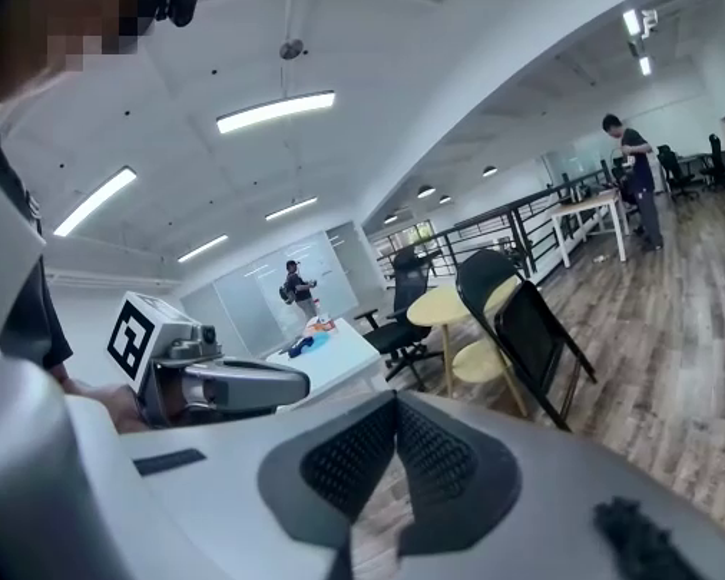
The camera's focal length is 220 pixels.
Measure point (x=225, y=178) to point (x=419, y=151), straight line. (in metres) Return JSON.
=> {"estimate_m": 3.66}
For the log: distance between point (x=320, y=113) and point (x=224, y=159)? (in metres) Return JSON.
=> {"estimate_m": 1.83}
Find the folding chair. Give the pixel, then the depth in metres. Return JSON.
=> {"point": [527, 325], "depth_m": 0.76}
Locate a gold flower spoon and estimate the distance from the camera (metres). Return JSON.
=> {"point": null, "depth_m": null}
